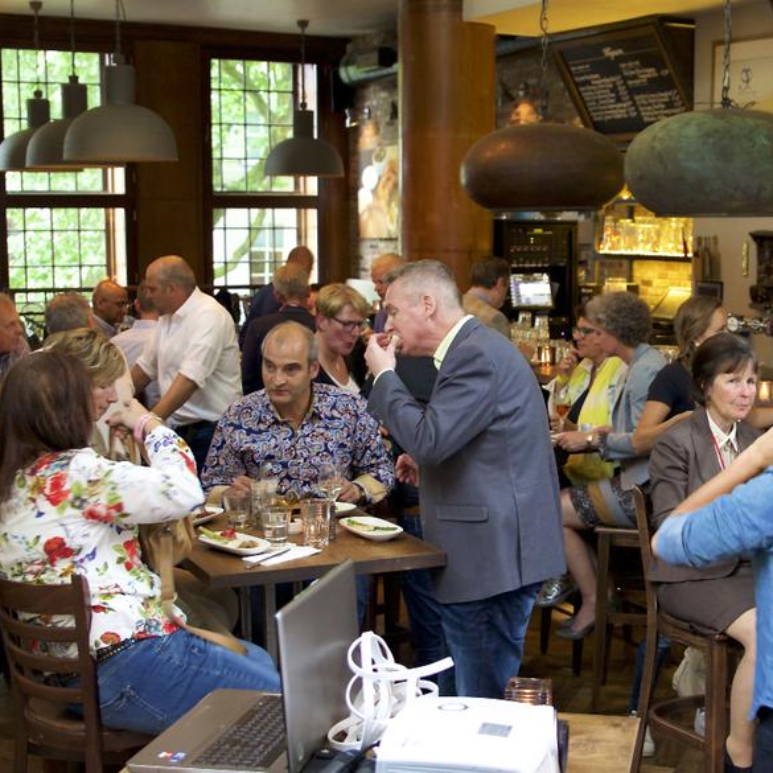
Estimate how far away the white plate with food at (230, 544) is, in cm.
406.6
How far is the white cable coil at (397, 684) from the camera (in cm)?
242.6
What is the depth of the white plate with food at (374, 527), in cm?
423.6
